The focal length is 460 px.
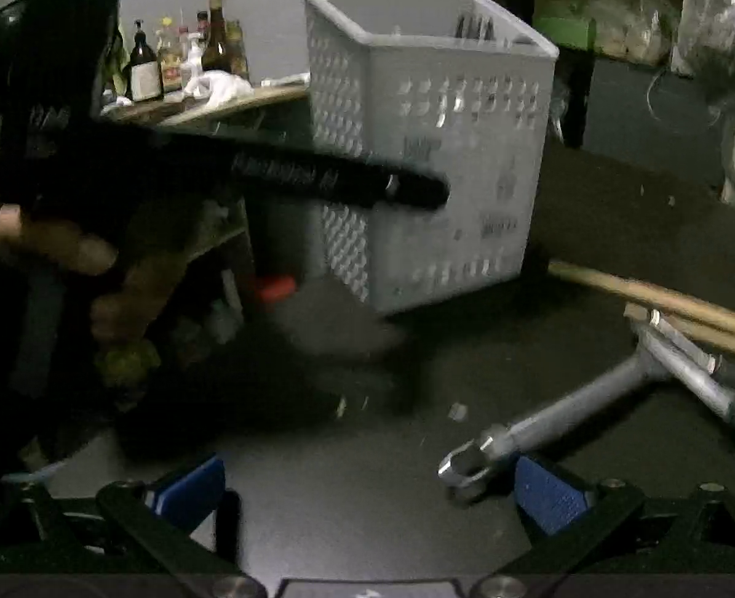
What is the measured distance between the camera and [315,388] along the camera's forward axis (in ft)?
0.660

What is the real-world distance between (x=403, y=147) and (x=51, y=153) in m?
0.143

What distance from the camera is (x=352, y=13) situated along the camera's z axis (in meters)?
0.220

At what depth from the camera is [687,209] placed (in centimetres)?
41.9

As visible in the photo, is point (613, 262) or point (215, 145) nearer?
point (215, 145)

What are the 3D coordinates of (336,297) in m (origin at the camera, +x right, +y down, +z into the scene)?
(-0.018, -0.001, 0.263)

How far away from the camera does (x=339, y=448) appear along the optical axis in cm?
17.3

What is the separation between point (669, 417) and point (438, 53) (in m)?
0.197

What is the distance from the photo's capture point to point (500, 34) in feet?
0.773

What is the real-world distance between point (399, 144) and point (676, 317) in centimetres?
20.7

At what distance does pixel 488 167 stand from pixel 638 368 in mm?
123

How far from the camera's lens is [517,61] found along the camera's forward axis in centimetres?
19.4

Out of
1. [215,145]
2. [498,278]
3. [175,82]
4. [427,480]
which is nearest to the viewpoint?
[215,145]

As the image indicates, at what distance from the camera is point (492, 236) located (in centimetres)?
24.8

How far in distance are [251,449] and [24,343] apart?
10.6 centimetres

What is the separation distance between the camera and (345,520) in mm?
145

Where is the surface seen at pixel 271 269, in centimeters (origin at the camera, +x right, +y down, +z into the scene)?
(-29.2, -9.3, 137.4)

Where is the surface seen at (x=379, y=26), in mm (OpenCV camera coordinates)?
(7, -159, 232)

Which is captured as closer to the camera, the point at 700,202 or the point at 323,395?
the point at 323,395

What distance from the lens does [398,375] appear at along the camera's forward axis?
0.208 m

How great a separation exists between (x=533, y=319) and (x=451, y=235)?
0.067m

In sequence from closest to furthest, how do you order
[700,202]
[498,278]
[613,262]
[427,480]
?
[427,480], [498,278], [613,262], [700,202]

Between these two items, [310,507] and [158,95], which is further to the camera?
[158,95]
